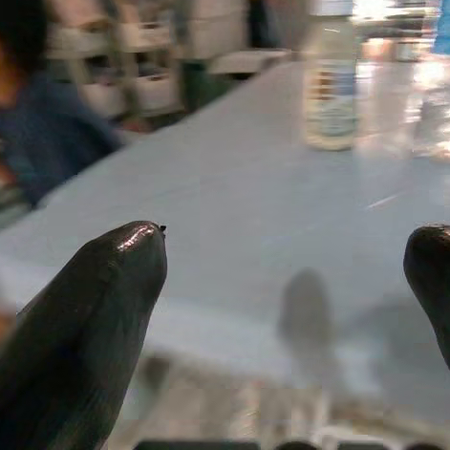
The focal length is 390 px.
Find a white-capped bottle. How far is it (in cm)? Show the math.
Position in the image: (332, 48)
Edges: (305, 70), (355, 70)
Size in the image = 355 − 305 = 50 px
Physical size ≈ 4.5 cm
Depth = focal length × physical size ÷ size in the image = 390 × 4.5 ÷ 50 = 35.1 cm
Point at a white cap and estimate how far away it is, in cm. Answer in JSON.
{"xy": [342, 6], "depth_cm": 31.7}
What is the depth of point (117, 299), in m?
0.070
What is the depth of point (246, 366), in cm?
18.6
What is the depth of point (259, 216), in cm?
29.0
